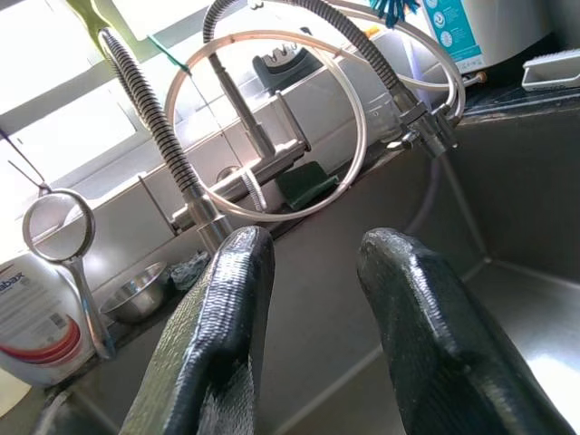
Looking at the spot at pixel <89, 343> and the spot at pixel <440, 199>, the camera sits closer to the spot at pixel <89, 343>.
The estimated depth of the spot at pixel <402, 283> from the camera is 0.072 m.
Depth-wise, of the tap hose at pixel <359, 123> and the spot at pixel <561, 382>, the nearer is the spot at pixel <561, 382>.
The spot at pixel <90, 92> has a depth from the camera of 0.438 m.
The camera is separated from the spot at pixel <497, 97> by 0.414 m.
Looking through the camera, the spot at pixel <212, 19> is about 0.394 m away.
